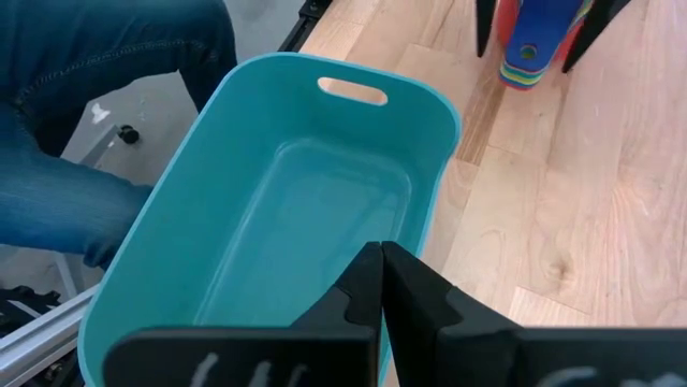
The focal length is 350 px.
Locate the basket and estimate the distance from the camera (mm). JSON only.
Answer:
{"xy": [311, 215], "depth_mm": 257}

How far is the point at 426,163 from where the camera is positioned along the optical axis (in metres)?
0.240

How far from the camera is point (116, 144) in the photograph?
1.310 meters

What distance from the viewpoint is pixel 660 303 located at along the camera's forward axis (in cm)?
21.7

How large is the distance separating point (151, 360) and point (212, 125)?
195 millimetres

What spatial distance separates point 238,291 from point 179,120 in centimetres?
126.9

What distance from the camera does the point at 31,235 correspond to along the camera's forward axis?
485mm

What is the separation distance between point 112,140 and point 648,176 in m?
1.547

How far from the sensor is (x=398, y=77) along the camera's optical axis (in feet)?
0.661

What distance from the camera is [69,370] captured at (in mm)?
226

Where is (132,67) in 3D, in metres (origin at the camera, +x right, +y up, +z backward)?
(-0.375, 0.227, -0.610)

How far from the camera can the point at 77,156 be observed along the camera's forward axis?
1.296 meters

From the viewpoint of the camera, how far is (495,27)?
0.314m

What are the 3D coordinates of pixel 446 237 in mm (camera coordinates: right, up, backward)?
(72, -29, -245)

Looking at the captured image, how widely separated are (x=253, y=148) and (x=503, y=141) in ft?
0.627

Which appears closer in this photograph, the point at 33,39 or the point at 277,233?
the point at 277,233

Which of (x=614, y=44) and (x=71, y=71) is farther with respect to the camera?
(x=71, y=71)

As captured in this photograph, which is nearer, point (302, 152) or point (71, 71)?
point (302, 152)
